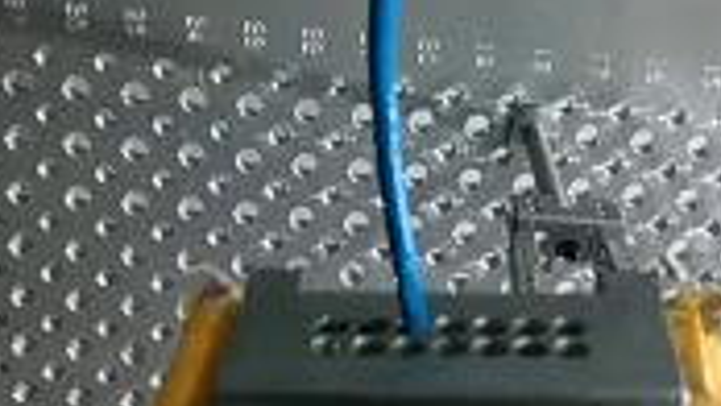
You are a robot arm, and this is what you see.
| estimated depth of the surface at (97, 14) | 18.0 inches |
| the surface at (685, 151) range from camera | 17.9 inches |
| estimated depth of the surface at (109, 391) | 19.9 inches |
